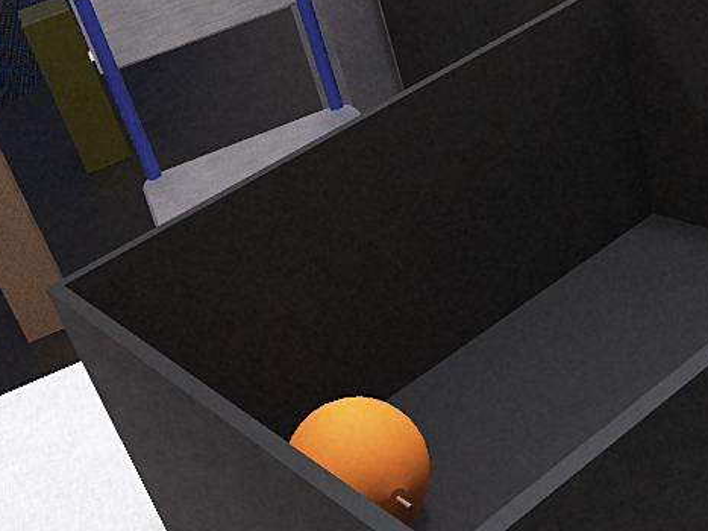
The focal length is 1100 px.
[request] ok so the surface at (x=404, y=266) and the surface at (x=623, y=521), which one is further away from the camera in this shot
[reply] It's the surface at (x=404, y=266).
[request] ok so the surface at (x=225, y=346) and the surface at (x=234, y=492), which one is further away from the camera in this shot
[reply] It's the surface at (x=225, y=346).
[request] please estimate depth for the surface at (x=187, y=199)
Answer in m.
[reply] 1.998m, roughly.
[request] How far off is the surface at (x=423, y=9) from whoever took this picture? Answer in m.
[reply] 2.131m.
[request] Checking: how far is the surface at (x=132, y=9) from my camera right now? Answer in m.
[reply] About 2.007m.
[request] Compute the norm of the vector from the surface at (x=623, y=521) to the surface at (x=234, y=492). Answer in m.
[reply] 0.163m or so.
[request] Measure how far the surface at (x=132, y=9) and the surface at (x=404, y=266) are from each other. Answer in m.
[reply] Somewhere around 1.500m.
